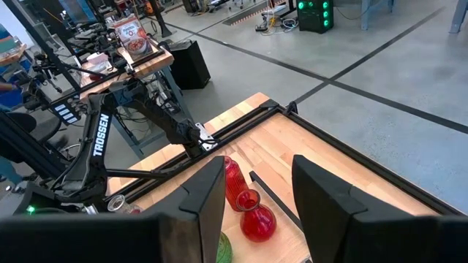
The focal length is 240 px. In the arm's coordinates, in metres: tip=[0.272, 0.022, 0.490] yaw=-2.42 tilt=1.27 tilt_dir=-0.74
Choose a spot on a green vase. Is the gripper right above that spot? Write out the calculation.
Green vase: pixel (224, 248)
Where the gripper would land: below the picture
Offset right in the picture ≈ -0.128 m
Offset up in the picture ≈ 0.107 m
Picture right, in the arm's axes = (cos(yaw), sin(yaw)) = (cos(-2.42), sin(-2.42)) = (-0.751, -0.661)
Picture up, in the arm's axes = (-sin(yaw), cos(yaw)) = (0.661, -0.751)
Move = offset right × picture right + offset up × picture up = -0.128 × (-0.751, -0.661) + 0.107 × (0.661, -0.751) = (0.167, 0.004) m
Goal = tip + move = (0.272, 0.022) + (0.167, 0.004) = (0.439, 0.026) m
Length of the move = √(0.167² + 0.004²) = 0.167 m
Lined up (within 0.02 m)? 0.167 ≥ 0.02, so no
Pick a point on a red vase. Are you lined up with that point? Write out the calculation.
Red vase: pixel (257, 219)
Where the gripper would land: below the picture
Offset right in the picture ≈ -0.069 m
Offset up in the picture ≈ 0.153 m
Picture right, in the arm's axes = (cos(yaw), sin(yaw)) = (cos(-2.42), sin(-2.42)) = (-0.751, -0.661)
Picture up, in the arm's axes = (-sin(yaw), cos(yaw)) = (0.661, -0.751)
Move = offset right × picture right + offset up × picture up = -0.069 × (-0.751, -0.661) + 0.153 × (0.661, -0.751) = (0.153, -0.069) m
Goal = tip + move = (0.272, 0.022) + (0.153, -0.069) = (0.425, -0.047) m
Length of the move = √(0.153² + (-0.069)²) = 0.168 m
Lined up (within 0.02 m)? 0.168 ≥ 0.02, so no
